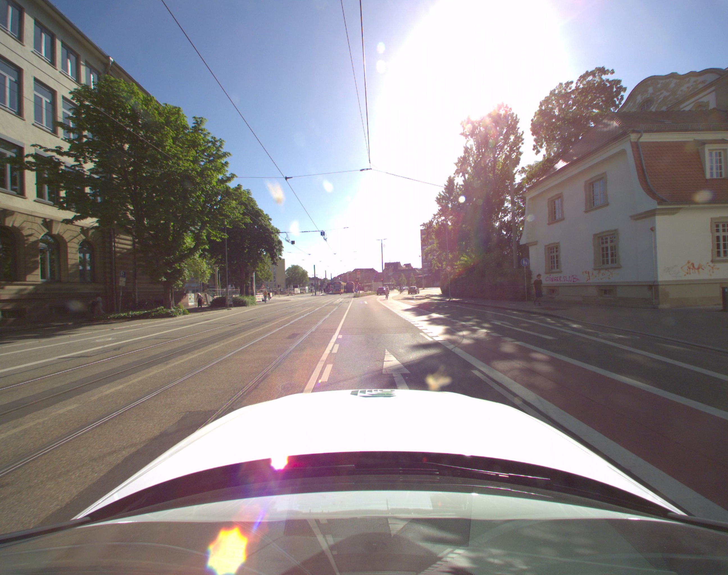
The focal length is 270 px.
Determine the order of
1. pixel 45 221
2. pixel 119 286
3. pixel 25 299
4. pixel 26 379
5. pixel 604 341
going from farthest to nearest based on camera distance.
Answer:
pixel 119 286 → pixel 45 221 → pixel 25 299 → pixel 604 341 → pixel 26 379

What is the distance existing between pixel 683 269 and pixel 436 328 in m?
11.7

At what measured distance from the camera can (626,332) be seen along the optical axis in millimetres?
8263

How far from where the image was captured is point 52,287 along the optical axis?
16.8 metres

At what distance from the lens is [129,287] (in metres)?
22.1

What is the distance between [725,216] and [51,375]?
23.5 m

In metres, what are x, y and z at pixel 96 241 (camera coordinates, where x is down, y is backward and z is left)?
(-3.18, -19.74, 19.79)

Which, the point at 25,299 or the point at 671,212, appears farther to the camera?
the point at 25,299

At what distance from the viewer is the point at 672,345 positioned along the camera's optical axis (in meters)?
6.50

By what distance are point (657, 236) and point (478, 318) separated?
8426 millimetres

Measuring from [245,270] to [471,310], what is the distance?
976 inches

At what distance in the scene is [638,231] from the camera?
41.4 feet

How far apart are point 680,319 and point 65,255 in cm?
3172

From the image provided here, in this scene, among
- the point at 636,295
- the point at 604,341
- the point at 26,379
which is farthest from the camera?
the point at 636,295

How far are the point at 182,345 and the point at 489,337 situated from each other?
29.6ft

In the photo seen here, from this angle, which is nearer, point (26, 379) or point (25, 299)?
point (26, 379)

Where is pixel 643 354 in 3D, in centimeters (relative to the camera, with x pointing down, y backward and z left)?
(143, -577, -582)

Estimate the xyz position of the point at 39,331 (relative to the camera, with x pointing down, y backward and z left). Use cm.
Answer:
(217, -1309, 1584)

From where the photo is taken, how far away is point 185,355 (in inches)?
267

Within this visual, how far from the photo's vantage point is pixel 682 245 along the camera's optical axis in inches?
469

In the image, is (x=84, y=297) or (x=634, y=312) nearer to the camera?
(x=634, y=312)

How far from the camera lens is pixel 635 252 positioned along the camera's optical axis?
12843 millimetres

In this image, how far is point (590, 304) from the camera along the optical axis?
15.2m
